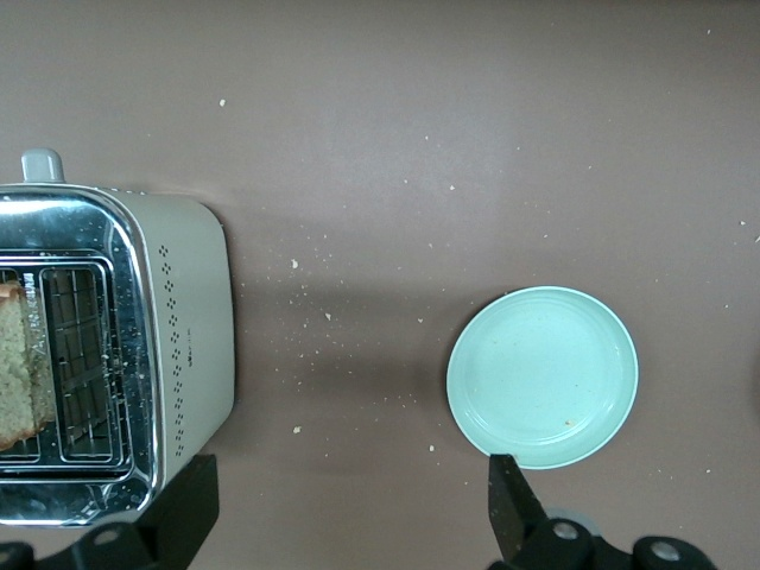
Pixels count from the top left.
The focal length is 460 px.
The TCP must translate sideways to align with the bread slice at x=18, y=368, by 235 millimetres to the left.
The along-axis distance from the fingertips to the bread slice at x=18, y=368 works out to 142 millimetres.
